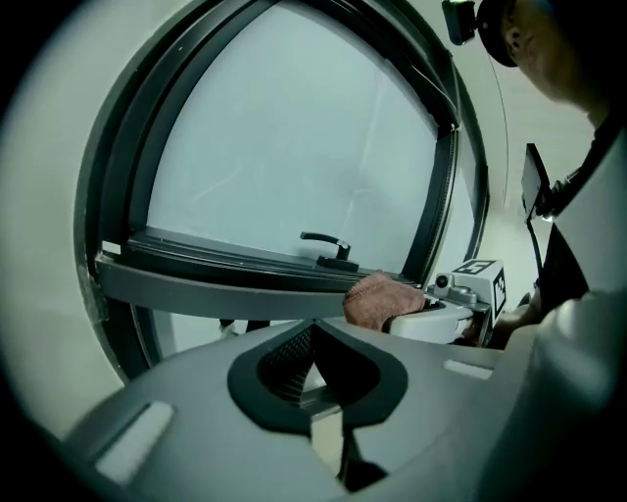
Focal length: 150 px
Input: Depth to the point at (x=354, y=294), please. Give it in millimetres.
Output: 153 millimetres
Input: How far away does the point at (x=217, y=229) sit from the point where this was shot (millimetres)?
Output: 246 millimetres
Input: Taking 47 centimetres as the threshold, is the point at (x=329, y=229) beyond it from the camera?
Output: no
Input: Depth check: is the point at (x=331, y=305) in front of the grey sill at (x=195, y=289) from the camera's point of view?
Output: no
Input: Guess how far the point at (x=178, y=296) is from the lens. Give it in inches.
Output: 6.9 inches
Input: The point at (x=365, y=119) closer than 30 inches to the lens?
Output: yes
